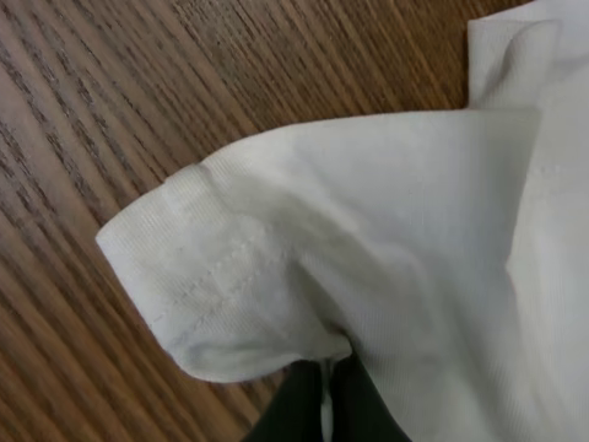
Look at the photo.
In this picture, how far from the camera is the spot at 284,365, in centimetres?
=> 9.3cm
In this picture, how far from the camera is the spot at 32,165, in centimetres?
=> 8.8cm
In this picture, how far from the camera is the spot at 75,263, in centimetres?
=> 9.3cm
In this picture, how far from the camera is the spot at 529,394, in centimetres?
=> 9.5cm
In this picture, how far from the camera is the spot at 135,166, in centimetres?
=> 8.7cm
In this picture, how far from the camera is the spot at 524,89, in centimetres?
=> 7.8cm
